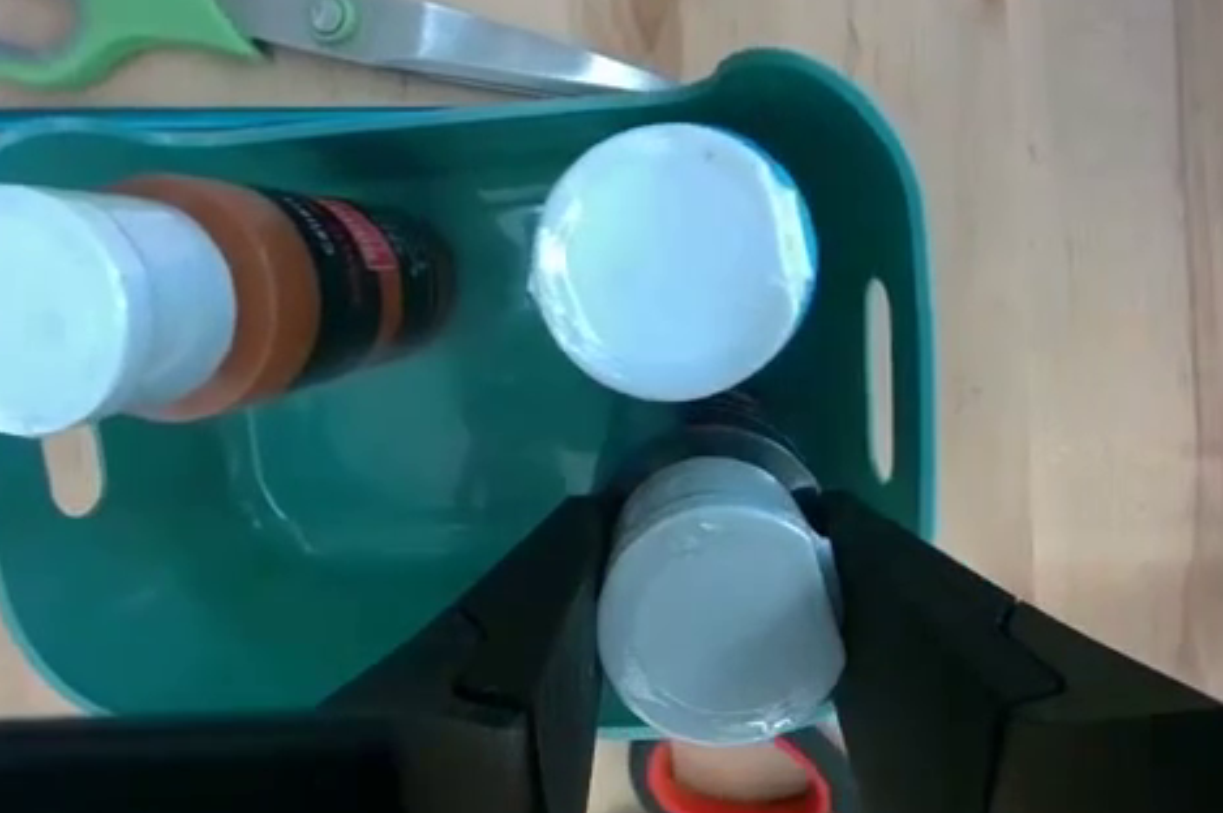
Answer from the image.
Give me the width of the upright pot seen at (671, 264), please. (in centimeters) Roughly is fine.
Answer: Close to 3 centimeters.
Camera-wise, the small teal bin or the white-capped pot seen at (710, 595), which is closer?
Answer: The white-capped pot, I think.
